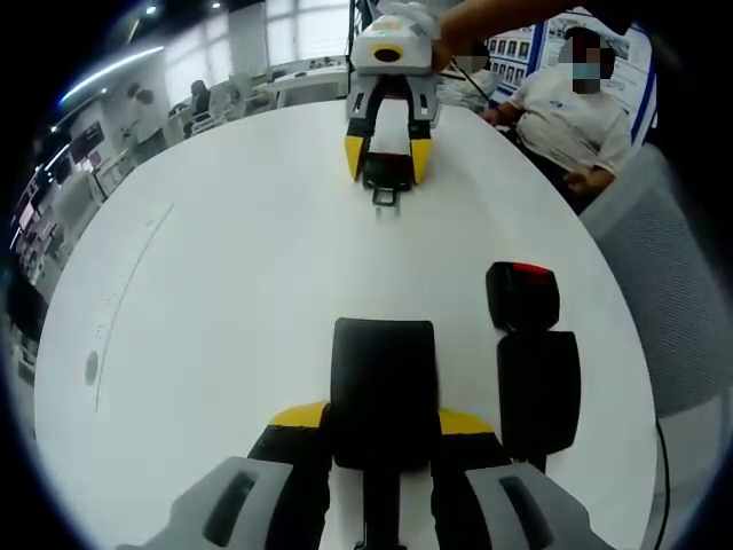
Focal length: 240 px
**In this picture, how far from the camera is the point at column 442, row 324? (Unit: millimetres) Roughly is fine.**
~158 millimetres.

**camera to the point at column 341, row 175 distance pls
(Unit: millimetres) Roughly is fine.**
~255 millimetres.

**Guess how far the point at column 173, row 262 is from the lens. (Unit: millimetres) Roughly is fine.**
~188 millimetres.

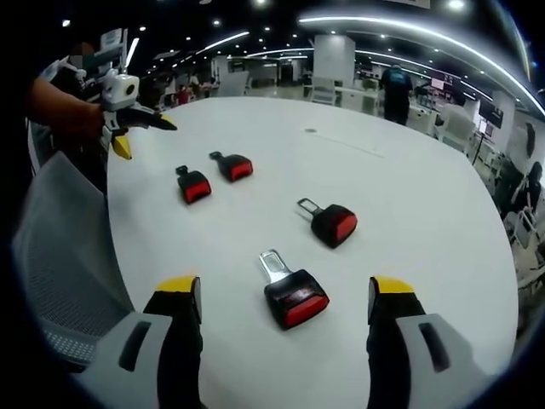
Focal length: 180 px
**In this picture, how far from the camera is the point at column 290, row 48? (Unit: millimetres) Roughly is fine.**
~4527 millimetres.

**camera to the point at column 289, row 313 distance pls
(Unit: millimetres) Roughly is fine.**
~132 millimetres.

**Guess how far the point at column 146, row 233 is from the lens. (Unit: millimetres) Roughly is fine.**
~234 millimetres.

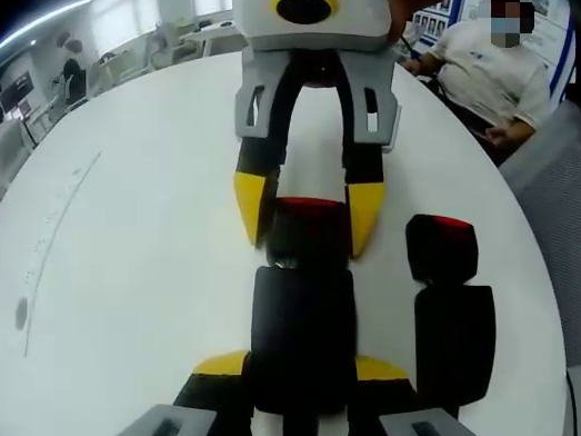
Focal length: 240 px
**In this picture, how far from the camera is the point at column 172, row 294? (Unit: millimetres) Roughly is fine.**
~144 millimetres.

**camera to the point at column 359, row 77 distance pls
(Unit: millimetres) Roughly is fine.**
~120 millimetres.

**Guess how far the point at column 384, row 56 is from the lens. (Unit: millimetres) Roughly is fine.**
~112 millimetres.

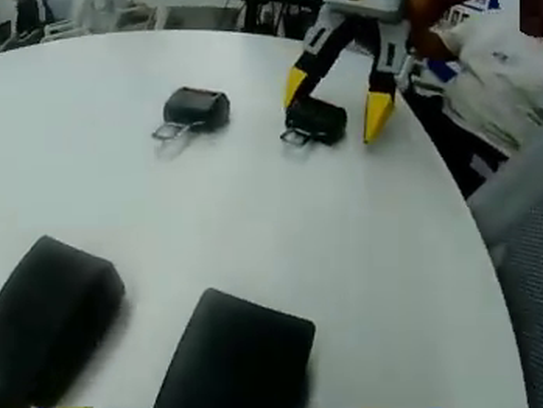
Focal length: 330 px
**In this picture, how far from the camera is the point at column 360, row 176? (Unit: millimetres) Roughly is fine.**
~278 millimetres.

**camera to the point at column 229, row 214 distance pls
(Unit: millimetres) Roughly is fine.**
~218 millimetres.

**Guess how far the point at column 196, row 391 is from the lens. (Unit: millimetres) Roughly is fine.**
~102 millimetres.

